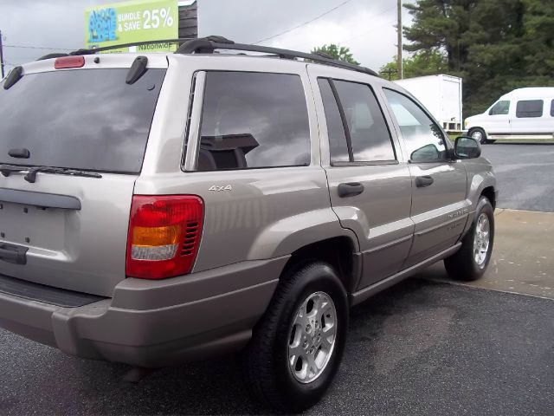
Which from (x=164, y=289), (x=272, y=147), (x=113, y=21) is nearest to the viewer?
(x=164, y=289)

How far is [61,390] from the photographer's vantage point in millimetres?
3105

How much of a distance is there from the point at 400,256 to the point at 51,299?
88.8 inches

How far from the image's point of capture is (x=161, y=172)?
228 cm

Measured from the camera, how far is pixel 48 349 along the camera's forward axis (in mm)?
3656

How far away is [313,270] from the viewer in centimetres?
287

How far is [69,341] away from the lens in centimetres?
233

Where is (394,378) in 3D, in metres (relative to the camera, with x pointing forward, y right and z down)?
(3.23, 0.70, 1.02)

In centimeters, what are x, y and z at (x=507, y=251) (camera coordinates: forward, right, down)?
(632, 270, 51)

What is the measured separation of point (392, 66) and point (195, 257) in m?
74.3

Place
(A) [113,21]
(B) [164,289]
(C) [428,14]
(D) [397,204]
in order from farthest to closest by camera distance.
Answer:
(C) [428,14]
(A) [113,21]
(D) [397,204]
(B) [164,289]

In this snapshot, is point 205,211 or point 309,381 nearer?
point 205,211

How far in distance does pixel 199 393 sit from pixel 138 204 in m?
1.36

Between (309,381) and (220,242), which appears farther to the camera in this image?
(309,381)

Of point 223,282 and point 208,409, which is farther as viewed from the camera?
point 208,409

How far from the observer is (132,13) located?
66.6ft

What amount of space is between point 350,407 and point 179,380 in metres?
1.03

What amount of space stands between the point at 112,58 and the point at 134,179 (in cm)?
72

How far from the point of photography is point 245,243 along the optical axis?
2.49 metres

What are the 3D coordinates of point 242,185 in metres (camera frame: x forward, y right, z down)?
(2.49, -0.16, -0.11)

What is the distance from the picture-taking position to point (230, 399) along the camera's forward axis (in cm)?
299

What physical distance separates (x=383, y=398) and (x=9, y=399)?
2.08m

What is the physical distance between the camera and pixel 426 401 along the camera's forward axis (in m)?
2.95
